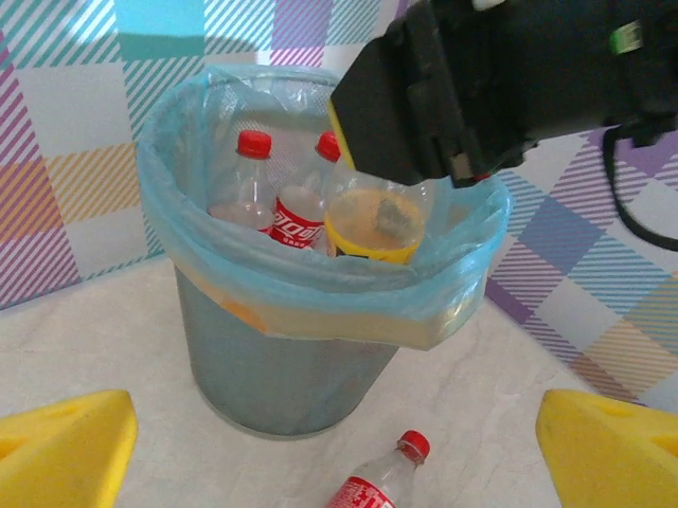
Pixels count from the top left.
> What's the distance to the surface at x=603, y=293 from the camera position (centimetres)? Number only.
57.7
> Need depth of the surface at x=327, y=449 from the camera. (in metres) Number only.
0.432
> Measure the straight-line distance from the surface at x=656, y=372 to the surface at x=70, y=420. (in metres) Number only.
0.699
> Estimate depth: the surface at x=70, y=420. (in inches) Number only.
2.9
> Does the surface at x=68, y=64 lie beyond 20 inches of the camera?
No
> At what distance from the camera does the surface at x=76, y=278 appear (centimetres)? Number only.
52.3
